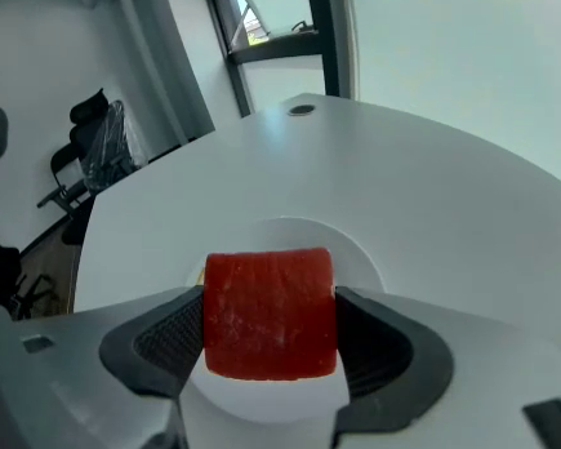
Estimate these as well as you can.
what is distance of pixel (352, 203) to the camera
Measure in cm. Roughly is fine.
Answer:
The camera is 19 cm from pixel (352, 203).
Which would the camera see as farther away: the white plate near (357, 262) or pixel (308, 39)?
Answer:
I'd go with pixel (308, 39).
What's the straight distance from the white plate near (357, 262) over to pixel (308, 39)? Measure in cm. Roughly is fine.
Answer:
Approximately 85 cm.
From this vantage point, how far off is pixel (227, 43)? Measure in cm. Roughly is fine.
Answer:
The camera is 93 cm from pixel (227, 43).
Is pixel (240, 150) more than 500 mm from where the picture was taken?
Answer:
no
